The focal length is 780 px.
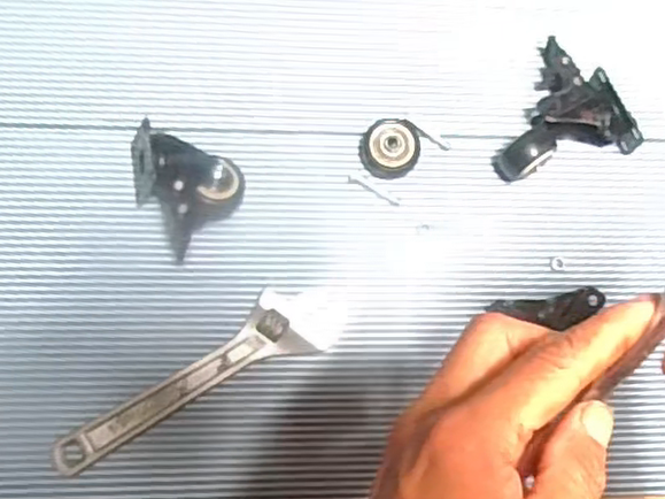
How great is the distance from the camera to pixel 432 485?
230 millimetres

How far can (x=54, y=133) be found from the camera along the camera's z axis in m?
0.654

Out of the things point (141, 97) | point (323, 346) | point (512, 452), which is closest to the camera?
point (512, 452)

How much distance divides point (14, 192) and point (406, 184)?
0.312 m

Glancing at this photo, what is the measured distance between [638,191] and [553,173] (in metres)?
0.059

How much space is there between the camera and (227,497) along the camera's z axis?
20.88 inches

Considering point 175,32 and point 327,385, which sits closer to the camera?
point 327,385

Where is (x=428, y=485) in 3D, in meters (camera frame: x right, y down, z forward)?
(0.030, 0.071, 0.230)

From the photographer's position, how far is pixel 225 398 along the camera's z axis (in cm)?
51.0

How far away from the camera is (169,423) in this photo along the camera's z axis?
508 mm

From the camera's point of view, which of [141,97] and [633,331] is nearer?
[633,331]

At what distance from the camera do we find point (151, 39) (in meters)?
0.689

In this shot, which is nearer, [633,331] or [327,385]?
[633,331]

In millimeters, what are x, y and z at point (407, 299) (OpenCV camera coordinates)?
(52, 34, 518)

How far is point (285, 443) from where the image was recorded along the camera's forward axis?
20.37 inches

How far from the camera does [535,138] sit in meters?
0.507

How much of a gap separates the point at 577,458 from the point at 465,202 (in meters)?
0.307

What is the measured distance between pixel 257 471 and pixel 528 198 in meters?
0.262

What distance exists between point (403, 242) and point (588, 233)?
127 mm

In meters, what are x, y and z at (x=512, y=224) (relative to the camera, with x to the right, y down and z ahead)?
(0.126, -0.017, 0.527)

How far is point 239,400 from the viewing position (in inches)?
20.15

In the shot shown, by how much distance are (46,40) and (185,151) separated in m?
0.234

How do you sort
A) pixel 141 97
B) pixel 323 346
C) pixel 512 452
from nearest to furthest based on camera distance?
pixel 512 452 < pixel 323 346 < pixel 141 97
